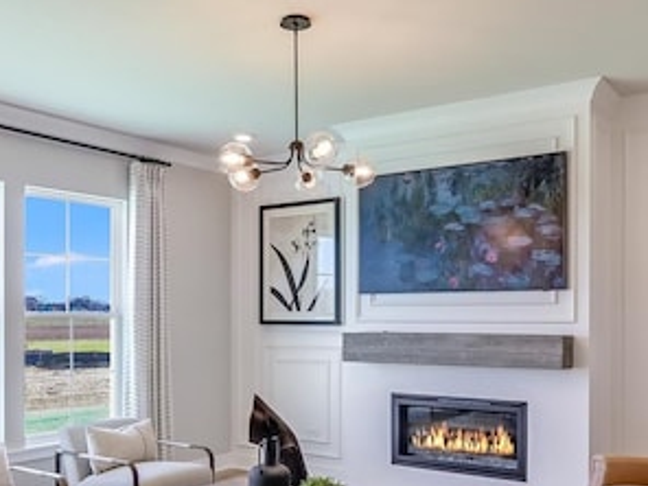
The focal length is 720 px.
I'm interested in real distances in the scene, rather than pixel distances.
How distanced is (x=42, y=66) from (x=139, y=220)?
5.07 feet

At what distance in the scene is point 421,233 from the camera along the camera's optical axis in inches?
190

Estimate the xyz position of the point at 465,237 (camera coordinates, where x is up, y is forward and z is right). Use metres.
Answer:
(0.02, 4.64, 0.91)

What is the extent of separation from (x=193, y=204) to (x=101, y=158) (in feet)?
2.81

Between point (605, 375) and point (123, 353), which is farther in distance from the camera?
point (123, 353)

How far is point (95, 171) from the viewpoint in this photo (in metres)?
5.27

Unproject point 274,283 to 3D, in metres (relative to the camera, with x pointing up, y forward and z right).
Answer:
(-0.34, 5.87, -0.40)

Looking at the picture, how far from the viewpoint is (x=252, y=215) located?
6.08 m

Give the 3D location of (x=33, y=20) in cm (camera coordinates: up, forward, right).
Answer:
(99, 340, -131)

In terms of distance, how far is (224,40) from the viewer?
11.9ft

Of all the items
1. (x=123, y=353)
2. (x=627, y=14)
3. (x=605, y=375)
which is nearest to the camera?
(x=627, y=14)

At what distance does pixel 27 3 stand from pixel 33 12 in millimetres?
90

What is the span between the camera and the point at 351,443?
5.05 meters

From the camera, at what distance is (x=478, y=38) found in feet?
11.8

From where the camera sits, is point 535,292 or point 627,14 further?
point 535,292

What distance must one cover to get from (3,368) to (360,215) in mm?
2580

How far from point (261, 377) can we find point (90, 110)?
244 centimetres

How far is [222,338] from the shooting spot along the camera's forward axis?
19.7ft

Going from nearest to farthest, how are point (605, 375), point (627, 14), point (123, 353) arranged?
point (627, 14) → point (605, 375) → point (123, 353)

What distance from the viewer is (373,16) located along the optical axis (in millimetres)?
3348

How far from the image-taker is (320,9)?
329 cm

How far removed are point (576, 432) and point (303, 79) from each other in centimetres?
258

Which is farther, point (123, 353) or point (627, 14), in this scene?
point (123, 353)
